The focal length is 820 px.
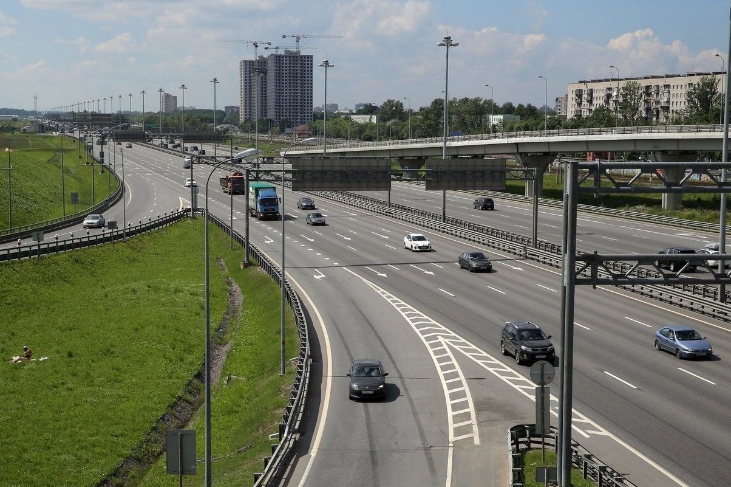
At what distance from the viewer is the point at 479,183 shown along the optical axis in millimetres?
59693

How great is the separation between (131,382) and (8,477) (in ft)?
36.4

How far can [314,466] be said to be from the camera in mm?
24665

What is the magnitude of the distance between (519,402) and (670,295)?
66.5ft

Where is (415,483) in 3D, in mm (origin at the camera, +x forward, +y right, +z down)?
(23103, 1410, 6749)

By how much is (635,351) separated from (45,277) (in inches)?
1586

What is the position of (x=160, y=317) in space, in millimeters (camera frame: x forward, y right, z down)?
(51140, -12724, 4601)

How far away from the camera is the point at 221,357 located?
46.0 metres

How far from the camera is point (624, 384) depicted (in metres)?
31.8

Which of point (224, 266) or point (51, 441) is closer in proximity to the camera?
point (51, 441)

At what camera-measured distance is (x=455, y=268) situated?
5963cm

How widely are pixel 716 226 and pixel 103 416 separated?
5792 centimetres

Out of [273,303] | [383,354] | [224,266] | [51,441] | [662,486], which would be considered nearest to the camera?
[662,486]

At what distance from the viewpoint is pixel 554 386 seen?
32649 millimetres

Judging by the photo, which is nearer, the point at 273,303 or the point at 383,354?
the point at 383,354

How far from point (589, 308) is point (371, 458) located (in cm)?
2403

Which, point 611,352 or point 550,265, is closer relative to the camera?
point 611,352

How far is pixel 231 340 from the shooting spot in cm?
4869

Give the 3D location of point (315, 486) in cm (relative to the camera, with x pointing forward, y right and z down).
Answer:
(2312, -141, 681)

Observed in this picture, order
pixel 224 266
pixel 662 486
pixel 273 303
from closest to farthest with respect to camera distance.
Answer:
pixel 662 486, pixel 273 303, pixel 224 266

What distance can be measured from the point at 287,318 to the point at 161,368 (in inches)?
323

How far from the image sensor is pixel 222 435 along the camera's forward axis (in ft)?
109

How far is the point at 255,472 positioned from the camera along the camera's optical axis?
26.4 meters
